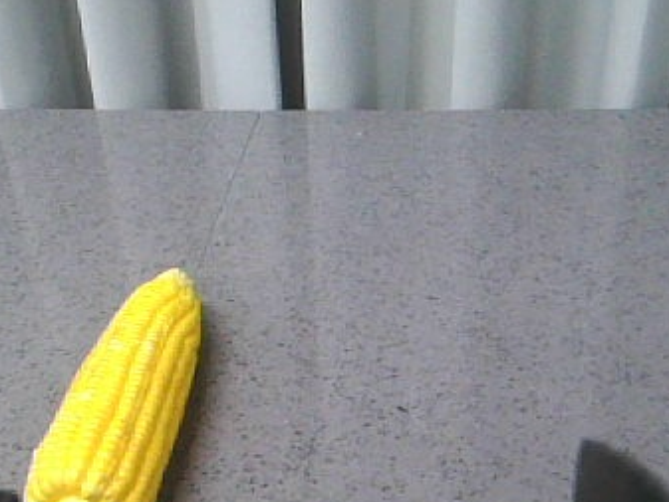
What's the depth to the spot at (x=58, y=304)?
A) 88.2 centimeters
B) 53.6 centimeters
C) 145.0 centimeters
B

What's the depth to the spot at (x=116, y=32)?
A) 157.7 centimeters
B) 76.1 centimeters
B

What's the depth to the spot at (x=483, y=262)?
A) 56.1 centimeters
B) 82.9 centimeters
A

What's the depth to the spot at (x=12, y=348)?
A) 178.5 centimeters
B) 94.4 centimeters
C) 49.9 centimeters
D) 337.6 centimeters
C

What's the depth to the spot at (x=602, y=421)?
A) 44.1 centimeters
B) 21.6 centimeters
A

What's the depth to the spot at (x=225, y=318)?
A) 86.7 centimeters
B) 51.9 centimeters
B

